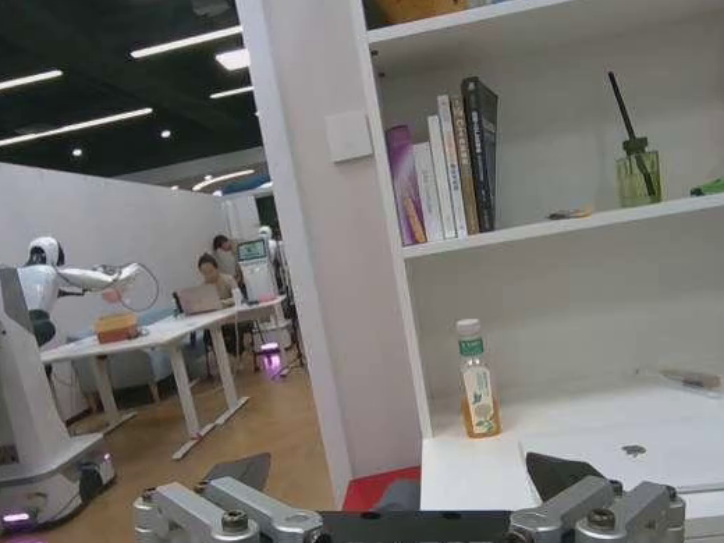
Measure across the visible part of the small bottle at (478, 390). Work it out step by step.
Real span ≈ 20.1 cm
Edge pixels: (471, 320), (483, 436)
Span in the image = sqrt((483 - 471)^2 + (436 - 320)^2) = 117 px
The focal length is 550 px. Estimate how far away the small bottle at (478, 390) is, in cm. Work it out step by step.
Depth = focal length * real span / span in the image = 550 * 20.1 / 117 = 94.5 cm
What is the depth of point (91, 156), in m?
6.31
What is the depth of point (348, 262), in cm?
117.9
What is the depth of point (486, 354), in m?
1.18
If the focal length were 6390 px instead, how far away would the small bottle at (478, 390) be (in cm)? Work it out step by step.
Depth = focal length * real span / span in the image = 6390 * 20.1 / 117 = 1097.8 cm
